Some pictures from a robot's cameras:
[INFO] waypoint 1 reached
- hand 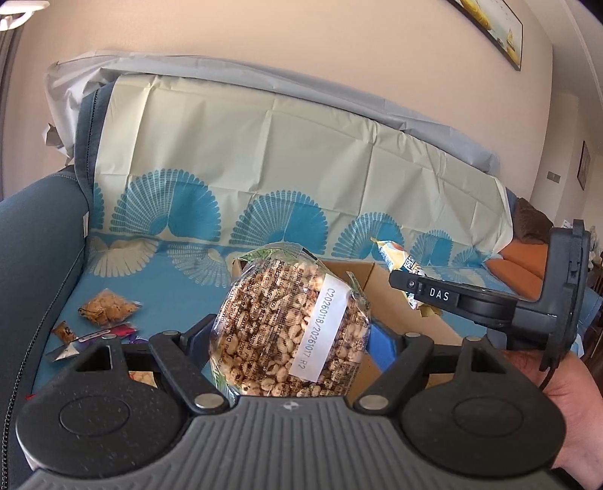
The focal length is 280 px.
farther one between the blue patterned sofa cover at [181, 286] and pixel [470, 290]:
the blue patterned sofa cover at [181, 286]
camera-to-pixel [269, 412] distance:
58 mm
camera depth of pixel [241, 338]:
123 mm
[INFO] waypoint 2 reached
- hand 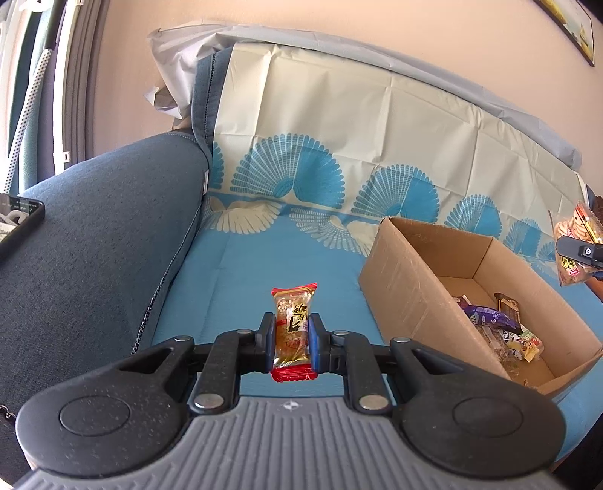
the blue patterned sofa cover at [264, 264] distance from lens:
471 mm
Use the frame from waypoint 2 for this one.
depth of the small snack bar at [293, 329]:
144 mm
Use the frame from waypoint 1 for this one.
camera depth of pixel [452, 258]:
1016 mm
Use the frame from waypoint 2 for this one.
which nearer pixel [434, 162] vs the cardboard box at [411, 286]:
the cardboard box at [411, 286]
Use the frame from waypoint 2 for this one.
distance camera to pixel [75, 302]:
147 mm
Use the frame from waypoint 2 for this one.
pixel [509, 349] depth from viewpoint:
286 mm
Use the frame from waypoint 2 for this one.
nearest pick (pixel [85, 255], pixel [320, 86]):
pixel [85, 255]
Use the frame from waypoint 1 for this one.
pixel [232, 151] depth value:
623 mm
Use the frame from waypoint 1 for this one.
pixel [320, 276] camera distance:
138 mm
